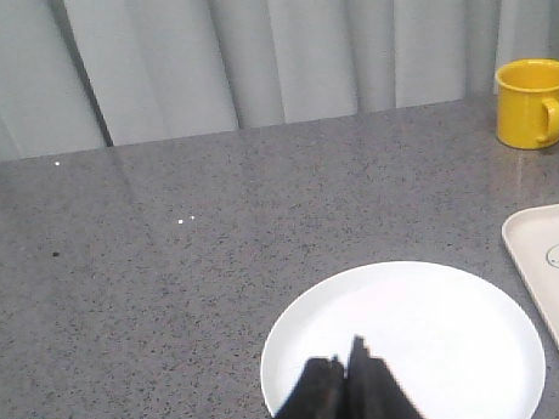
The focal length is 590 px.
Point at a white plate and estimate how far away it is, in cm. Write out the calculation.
Pixel: (462, 351)
Endpoints: (278, 319), (542, 386)
Span in the image = √((542 - 278)² + (386 - 319)²) = 272 px
Real span ≈ 18.5 cm
Depth = focal length × real span / span in the image = 590 × 18.5 / 272 = 40.1 cm
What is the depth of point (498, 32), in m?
0.676
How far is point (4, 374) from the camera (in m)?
0.444
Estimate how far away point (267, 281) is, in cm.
49.6
